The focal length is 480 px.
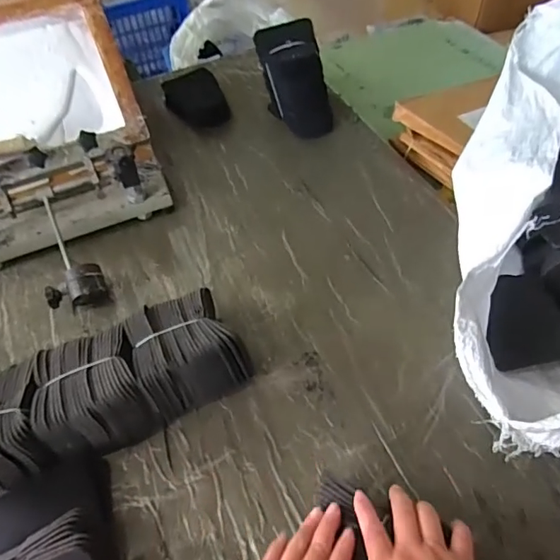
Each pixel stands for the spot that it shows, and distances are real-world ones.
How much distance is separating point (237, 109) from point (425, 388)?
70.7cm

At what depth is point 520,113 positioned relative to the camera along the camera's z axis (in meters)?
0.668

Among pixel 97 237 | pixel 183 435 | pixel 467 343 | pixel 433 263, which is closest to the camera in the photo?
pixel 467 343

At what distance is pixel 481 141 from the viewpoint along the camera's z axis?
693 mm

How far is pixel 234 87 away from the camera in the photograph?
42.24 inches

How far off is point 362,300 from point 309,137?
38.9 centimetres

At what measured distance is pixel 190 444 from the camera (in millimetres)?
600

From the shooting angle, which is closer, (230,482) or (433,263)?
(230,482)

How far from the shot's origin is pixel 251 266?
2.531 feet

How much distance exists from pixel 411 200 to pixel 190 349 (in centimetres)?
45.3

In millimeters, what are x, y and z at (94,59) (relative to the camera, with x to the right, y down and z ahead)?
(-313, -372, 815)

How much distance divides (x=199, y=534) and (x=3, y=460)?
9.06 inches

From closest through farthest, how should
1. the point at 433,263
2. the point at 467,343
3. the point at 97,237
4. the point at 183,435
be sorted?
the point at 467,343 → the point at 183,435 → the point at 433,263 → the point at 97,237

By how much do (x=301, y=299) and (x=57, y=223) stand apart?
0.412 metres

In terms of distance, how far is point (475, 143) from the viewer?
700 mm

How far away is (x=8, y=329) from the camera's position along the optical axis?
737 mm

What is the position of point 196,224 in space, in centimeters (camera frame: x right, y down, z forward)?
(-14.6, -9.7, 84.0)

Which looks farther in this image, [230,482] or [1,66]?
[1,66]

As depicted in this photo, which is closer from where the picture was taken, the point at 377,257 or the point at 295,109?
the point at 377,257

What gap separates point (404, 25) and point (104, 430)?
50.46 inches

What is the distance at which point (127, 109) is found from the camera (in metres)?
0.798

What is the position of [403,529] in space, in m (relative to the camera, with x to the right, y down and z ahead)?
(0.106, 0.214, 0.415)

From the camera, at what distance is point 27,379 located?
585 mm
